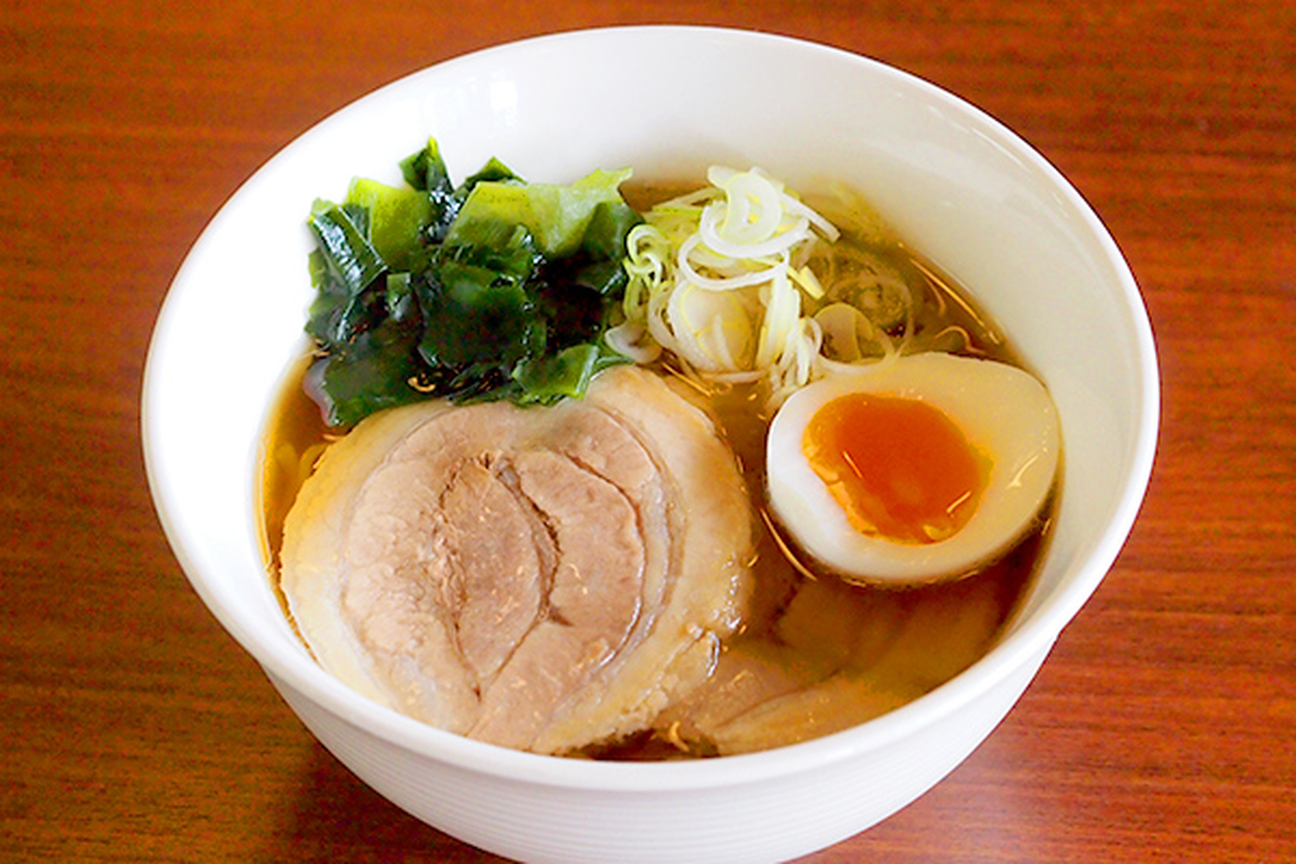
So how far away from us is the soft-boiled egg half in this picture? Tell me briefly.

I'd say 36.9 centimeters.

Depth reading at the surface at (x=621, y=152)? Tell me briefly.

The surface at (x=621, y=152) sits about 41.1 centimeters away.

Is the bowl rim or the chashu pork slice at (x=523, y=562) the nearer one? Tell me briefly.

The bowl rim is closer to the camera.

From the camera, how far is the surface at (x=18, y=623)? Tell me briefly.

The camera is 37.2 centimeters from the surface at (x=18, y=623).

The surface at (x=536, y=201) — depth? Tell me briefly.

The surface at (x=536, y=201) sits about 39.1 centimeters away.

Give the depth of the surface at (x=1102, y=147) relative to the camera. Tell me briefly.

That's 47.0 centimeters.

